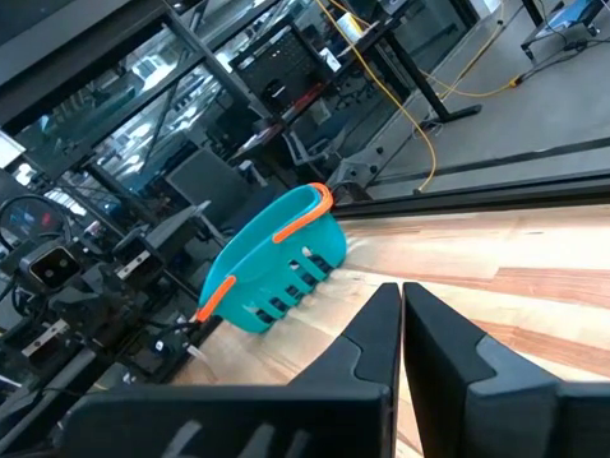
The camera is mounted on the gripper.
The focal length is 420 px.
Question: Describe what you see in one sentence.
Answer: Past my black gripper fingers, a teal plastic basket with orange handles sits on a wooden tabletop, with robotic equipment, desks and glass walls in the background of a tilted view.

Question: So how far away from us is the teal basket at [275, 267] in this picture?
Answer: 53.4 centimetres.

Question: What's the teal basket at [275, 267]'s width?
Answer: 20.0 centimetres.

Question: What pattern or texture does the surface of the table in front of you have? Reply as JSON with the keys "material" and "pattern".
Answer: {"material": "wood", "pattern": "strips of lighter and darker wood grain"}

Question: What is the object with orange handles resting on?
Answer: The wooden tabletop

